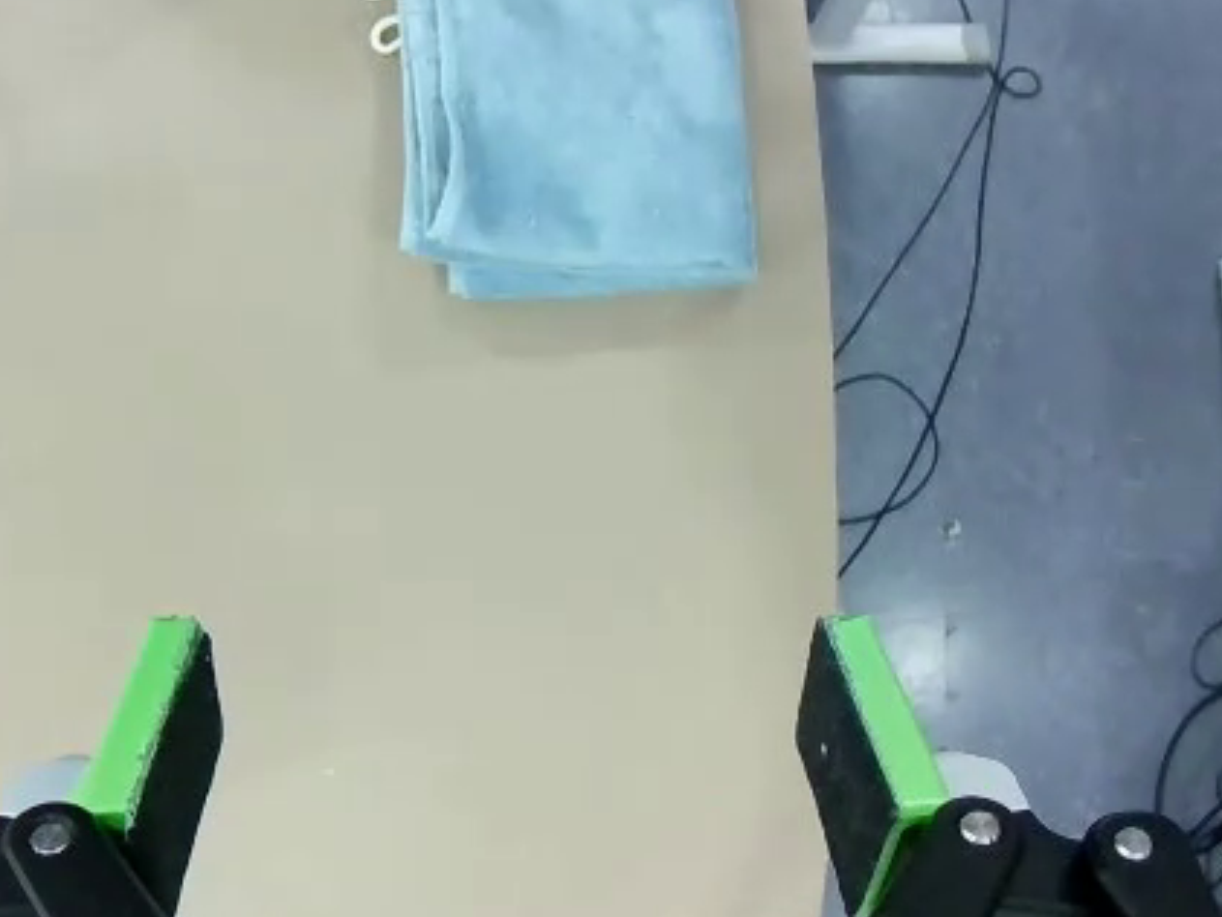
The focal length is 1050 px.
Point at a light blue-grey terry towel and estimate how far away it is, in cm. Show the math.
Position in the image: (573, 71)
Endpoints: (404, 127), (740, 101)
Apparent size = √((740 − 404)² + (127 − 101)²) = 337 px
Real size ≈ 17.9 cm
Depth = focal length × real size ÷ apparent size = 1050 × 17.9 ÷ 337 = 55.8 cm
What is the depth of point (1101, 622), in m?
1.329
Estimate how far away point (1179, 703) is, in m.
1.302
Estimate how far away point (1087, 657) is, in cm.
132.8
